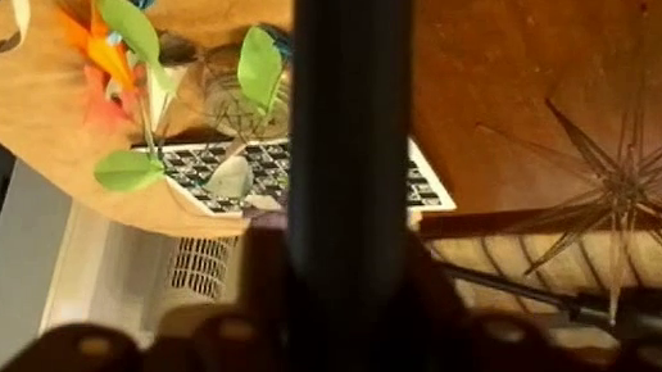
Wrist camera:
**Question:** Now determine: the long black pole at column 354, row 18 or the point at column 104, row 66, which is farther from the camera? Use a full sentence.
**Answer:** Of the two, the long black pole at column 354, row 18 and the point at column 104, row 66, the farther is the point at column 104, row 66.

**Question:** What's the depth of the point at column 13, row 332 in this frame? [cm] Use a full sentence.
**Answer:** Measured from the camera, the point at column 13, row 332 is 179.2 cm away.

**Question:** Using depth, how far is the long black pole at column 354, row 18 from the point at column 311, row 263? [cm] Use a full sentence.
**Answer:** As the crow flies, the long black pole at column 354, row 18 to the point at column 311, row 263 is 3.6 cm.

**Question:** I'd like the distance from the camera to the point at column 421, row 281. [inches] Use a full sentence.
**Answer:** The camera sees the point at column 421, row 281 at a depth of 5.8 in.

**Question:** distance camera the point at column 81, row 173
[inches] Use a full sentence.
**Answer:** The estimated depth of the point at column 81, row 173 from the camera is 41.6 in.

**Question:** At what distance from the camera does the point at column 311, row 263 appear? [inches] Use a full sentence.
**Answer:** The depth of the point at column 311, row 263 is 5.6 in.

